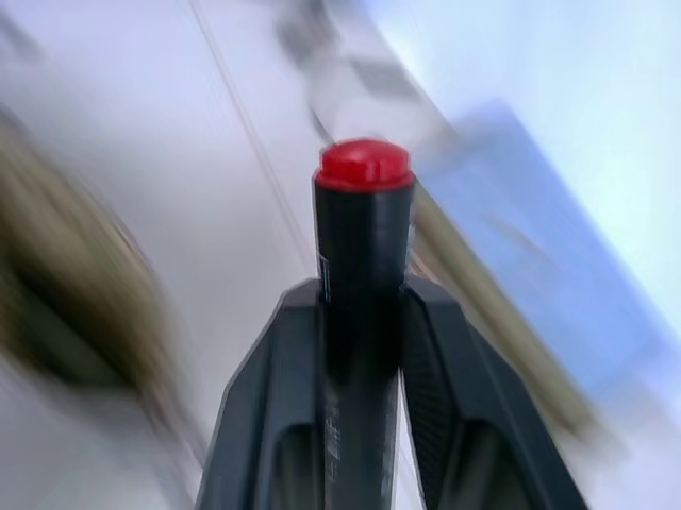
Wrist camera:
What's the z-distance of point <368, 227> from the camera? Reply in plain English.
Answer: The camera is separated from point <368, 227> by 7.7 cm.
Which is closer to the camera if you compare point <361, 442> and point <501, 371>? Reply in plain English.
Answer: Checking point <361, 442> against point <501, 371>, the one with less depth is point <501, 371>.
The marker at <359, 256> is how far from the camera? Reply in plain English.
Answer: Looking through the camera, the marker at <359, 256> is about 7.9 cm away.
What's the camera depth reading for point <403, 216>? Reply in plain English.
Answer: Along the camera's viewing axis, point <403, 216> is 7.9 cm out.
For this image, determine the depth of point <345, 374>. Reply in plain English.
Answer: Point <345, 374> has a depth from the camera of 9.1 cm.
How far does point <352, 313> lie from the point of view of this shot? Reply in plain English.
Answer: Seen from the camera, point <352, 313> lies at a depth of 8.4 cm.
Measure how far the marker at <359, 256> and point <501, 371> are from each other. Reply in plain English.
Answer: The vector from the marker at <359, 256> to point <501, 371> has a length of 3.1 cm.
